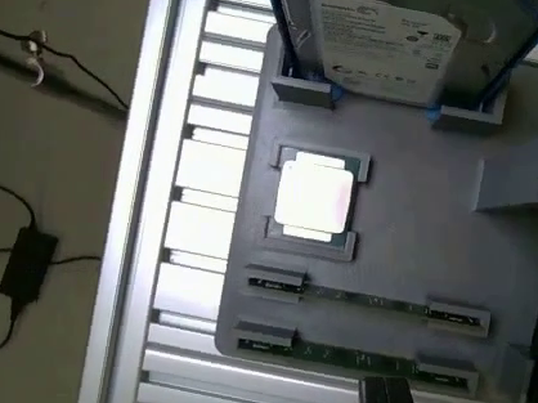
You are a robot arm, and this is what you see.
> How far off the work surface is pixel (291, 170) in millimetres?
Approximately 24 mm.
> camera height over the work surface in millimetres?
Approximately 320 mm.
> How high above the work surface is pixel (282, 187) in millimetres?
Approximately 24 mm.
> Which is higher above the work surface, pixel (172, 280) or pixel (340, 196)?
Pixel (340, 196).
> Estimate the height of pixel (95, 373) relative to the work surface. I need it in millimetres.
Approximately 0 mm.
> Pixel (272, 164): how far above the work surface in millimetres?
Approximately 20 mm.
